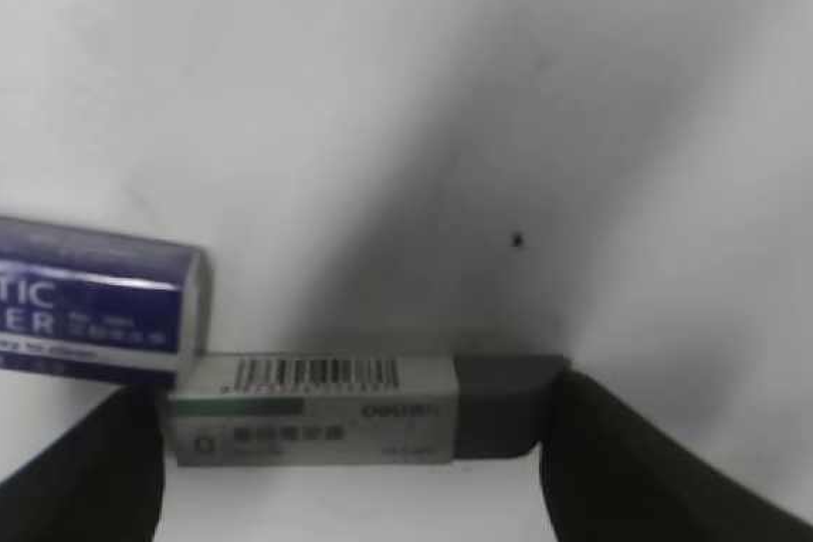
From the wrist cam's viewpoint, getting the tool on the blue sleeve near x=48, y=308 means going up.
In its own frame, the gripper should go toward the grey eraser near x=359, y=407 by 0.1 centimeters right and 0.9 centimeters up.
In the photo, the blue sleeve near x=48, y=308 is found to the left of the gripper.
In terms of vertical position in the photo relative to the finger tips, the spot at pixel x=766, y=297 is further up.
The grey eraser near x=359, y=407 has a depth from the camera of 11.2 centimeters.
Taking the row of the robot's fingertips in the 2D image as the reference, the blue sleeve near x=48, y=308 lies above it.
